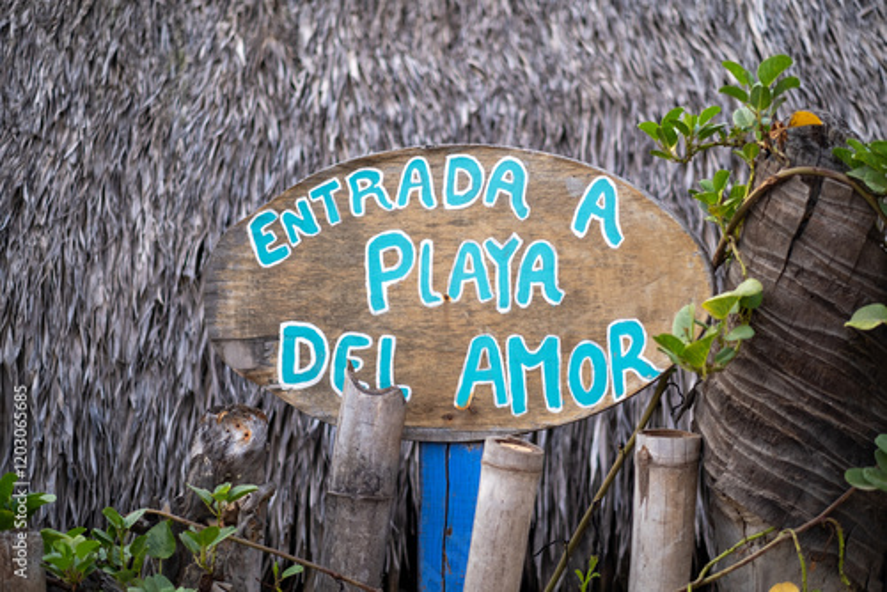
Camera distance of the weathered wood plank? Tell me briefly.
About 5.6 ft from the camera.
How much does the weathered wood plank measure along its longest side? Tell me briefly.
2.3 ft end to end.
